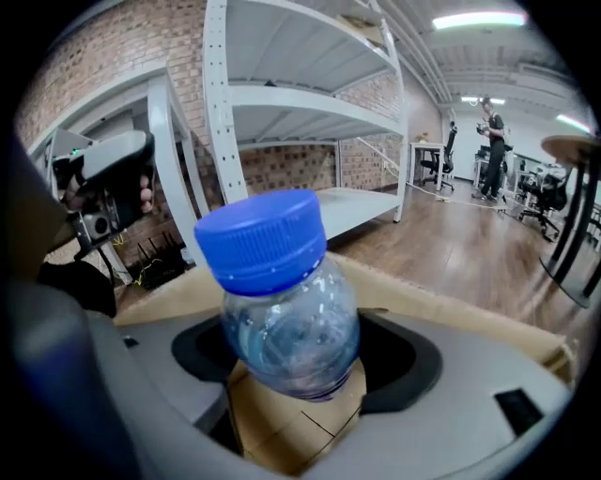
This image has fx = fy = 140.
Question: How far is point [273, 131] from me, looking through this camera?
Answer: 631 millimeters.

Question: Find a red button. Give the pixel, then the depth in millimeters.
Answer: No red button in view.

Question: Find the blue screw cap. Give the pixel, then the depth in millimeters.
Answer: [263, 242], 55 millimeters

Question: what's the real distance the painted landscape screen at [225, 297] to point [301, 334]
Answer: Not visible.

